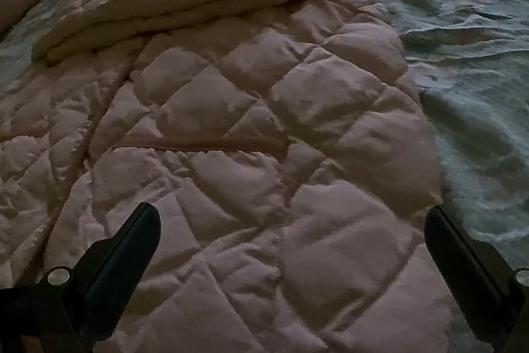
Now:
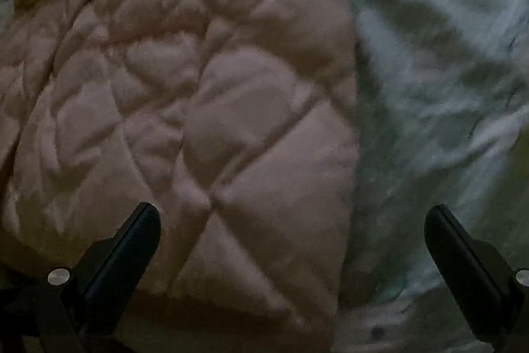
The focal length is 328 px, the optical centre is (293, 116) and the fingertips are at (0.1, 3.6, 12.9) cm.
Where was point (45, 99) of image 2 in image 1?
[83, 191]
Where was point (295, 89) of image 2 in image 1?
[398, 230]
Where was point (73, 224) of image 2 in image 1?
out of view
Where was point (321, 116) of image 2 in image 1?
[425, 257]
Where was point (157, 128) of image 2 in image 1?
[249, 262]
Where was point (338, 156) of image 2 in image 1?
[444, 295]
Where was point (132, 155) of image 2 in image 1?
[224, 293]
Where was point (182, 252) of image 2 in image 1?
out of view
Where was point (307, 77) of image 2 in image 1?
[407, 217]
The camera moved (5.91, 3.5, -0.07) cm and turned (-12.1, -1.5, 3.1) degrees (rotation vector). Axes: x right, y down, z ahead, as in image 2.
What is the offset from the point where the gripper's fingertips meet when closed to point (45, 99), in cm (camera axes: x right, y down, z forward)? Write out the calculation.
Same point in image 1: (83, 191)
Lens distortion: too large to triangulate
Depth by eye ~ 21.6 cm
Right of the camera ~ -20.8 cm
Down from the camera ~ -1.4 cm
Offset = (right, down, depth) - fingertips = (-20.8, -1.4, 21.6) - (0.1, 3.6, 12.9) = (-20.9, -5.0, 8.7) cm
Is that point where the fingertips would close? no
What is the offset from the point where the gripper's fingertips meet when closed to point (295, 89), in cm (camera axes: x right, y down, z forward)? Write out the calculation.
Same point in image 1: (398, 230)
Lens distortion: too large to triangulate
Depth by eye ~ 16.1 cm
Right of the camera = (x - centre x) * depth / focal length = (295 - 293) * 16.1 / 328 = 0.1 cm
Down from the camera = (y - centre y) * depth / focal length = (89 - 116) * 16.1 / 328 = -1.3 cm
Offset = (right, down, depth) - fingertips = (0.1, -1.3, 16.1) - (0.1, 3.6, 12.9) = (0.0, -4.9, 3.2) cm
Is that point where the fingertips would close? no
